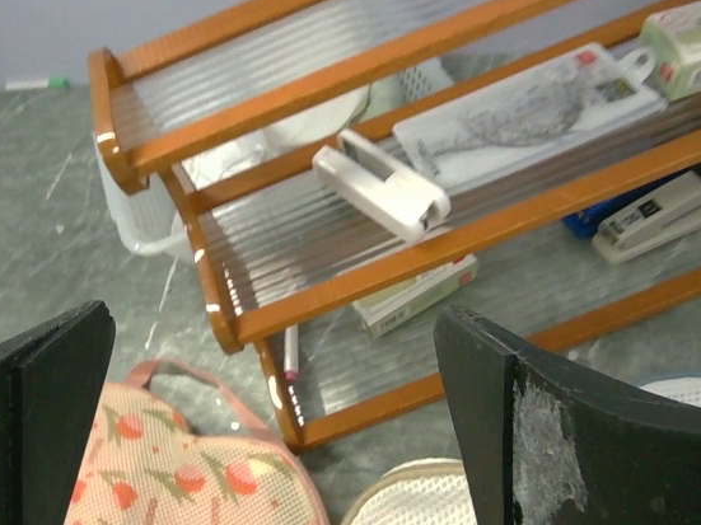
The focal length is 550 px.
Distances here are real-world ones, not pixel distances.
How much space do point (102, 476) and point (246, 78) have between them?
33.8cm

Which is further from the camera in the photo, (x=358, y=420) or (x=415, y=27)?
(x=358, y=420)

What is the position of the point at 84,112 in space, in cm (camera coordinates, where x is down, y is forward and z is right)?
(-22.2, 77.4, -39.4)

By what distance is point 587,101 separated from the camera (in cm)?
41.9

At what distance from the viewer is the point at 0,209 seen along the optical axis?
2.292 feet

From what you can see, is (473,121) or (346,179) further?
(473,121)

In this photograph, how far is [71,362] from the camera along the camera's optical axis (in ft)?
0.383

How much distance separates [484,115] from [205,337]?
0.333 m

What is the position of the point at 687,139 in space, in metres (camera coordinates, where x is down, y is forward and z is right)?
(-0.083, 0.392, 0.226)

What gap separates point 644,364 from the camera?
0.470m

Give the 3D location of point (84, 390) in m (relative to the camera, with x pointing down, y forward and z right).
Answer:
(0.030, 0.124, -0.062)

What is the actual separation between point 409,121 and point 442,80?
0.125 m

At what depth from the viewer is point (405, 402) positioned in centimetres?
46.2

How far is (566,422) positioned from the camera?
82 millimetres

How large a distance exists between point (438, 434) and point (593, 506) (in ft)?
1.343

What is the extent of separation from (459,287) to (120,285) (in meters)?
0.368

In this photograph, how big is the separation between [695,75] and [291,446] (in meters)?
0.398

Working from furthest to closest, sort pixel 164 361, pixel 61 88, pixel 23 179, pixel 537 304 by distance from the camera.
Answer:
pixel 61 88 → pixel 23 179 → pixel 164 361 → pixel 537 304

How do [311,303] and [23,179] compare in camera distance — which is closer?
[311,303]

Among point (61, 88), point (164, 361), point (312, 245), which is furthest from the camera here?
point (61, 88)

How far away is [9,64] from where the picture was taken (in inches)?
31.84

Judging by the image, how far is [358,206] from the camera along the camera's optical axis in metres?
0.403

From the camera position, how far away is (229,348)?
0.361 meters
